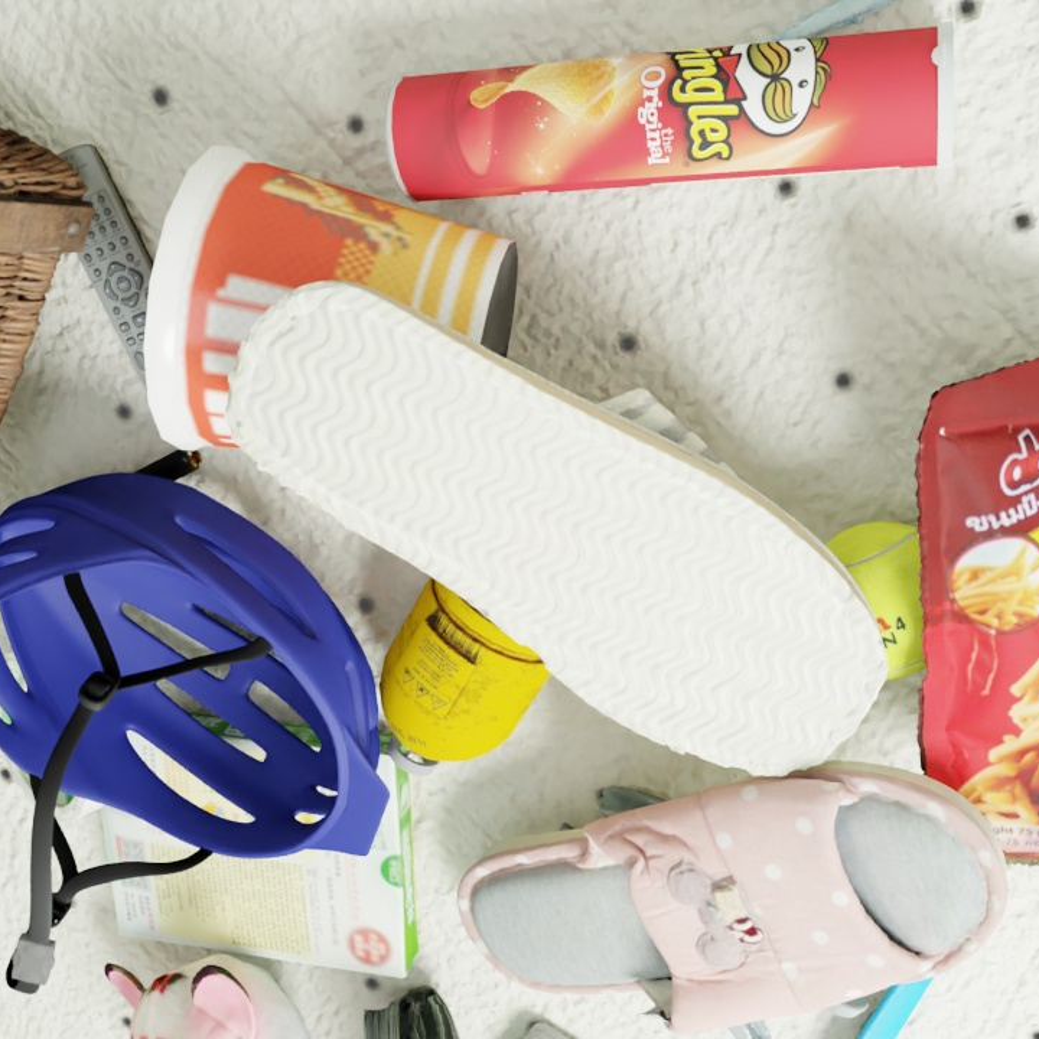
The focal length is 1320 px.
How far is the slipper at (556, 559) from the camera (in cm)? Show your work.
Opposite edges: (256, 321), (861, 726)
Real size across the line of sight ≈ 27.5 cm
Size in pixels = sqrt((861 - 256)^2 + (726 - 321)^2) = 728 px
Depth = focal length * real size / size in pixels = 1320 * 27.5 / 728 = 49.9 cm
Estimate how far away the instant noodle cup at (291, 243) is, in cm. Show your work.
Opposite edges: (147, 297), (515, 297)
Real size across the line of sight ≈ 15.1 cm
Size in pixels = 515 - 147 = 368 px
Depth = focal length * real size / size in pixels = 1320 * 15.1 / 368 = 54.2 cm
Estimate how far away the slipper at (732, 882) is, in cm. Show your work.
Opposite edges: (486, 954), (999, 847)
Real size across the line of sight ≈ 22.7 cm
Size in pixels = sqrt((999 - 486)^2 + (954 - 847)^2) = 524 px
Depth = focal length * real size / size in pixels = 1320 * 22.7 / 524 = 57.2 cm
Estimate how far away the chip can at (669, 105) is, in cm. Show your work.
Opposite edges: (390, 133), (938, 97)
Real size across the line of sight ≈ 21.3 cm
Size in pixels = sqrt((938 - 390)^2 + (133 - 97)^2) = 549 px
Depth = focal length * real size / size in pixels = 1320 * 21.3 / 549 = 51.2 cm
